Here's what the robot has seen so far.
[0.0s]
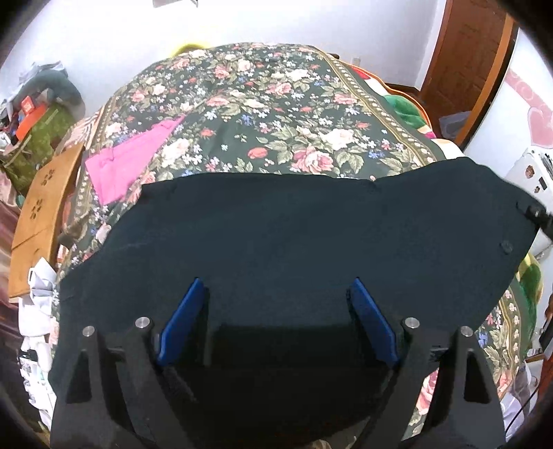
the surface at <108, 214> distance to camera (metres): 0.285
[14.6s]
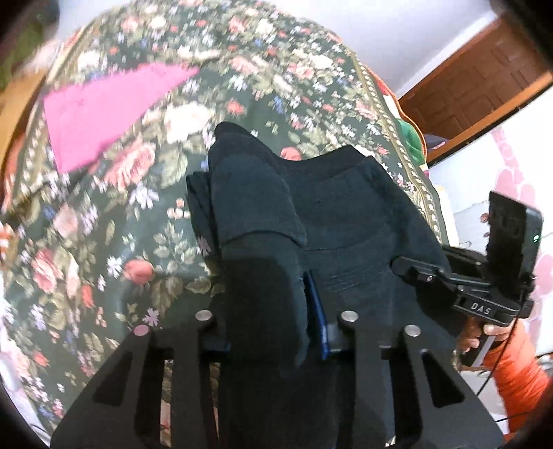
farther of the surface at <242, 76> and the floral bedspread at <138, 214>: surface at <242, 76>
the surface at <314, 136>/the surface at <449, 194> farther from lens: surface at <449, 194>
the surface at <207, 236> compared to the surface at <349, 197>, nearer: surface at <207, 236>
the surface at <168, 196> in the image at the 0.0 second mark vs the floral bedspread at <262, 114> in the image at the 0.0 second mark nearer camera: surface at <168, 196> in the image at the 0.0 second mark
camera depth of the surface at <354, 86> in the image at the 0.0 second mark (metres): 0.404
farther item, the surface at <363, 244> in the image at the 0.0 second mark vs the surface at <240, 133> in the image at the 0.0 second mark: surface at <240, 133> in the image at the 0.0 second mark
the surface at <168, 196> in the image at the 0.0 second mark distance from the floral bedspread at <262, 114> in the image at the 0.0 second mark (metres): 0.224
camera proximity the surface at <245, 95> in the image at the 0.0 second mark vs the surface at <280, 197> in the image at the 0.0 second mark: surface at <280, 197> in the image at the 0.0 second mark
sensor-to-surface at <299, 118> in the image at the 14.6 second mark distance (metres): 0.274
